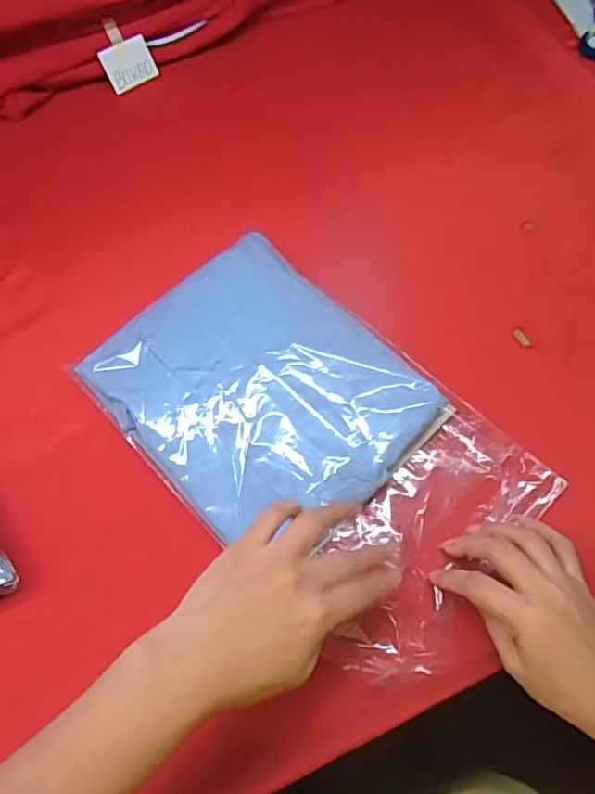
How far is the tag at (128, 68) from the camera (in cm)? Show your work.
Endpoints: (105, 74), (151, 52)
Physical size ≈ 5.6 cm
Size in pixels = √((151 − 105)² + (74 − 52)²) = 51 px
Focal length ≈ 550 px
Distance = focal length × physical size ÷ size in pixels = 550 × 5.6 ÷ 51 = 60.4 cm
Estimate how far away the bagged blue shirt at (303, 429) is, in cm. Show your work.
Endpoints: (78, 363), (444, 657)
Physical size ≈ 37.1 cm
Size in pixels = √((444 − 78)² + (657 − 363)²) = 469 px
Distance = focal length × physical size ÷ size in pixels = 550 × 37.1 ÷ 469 = 43.5 cm
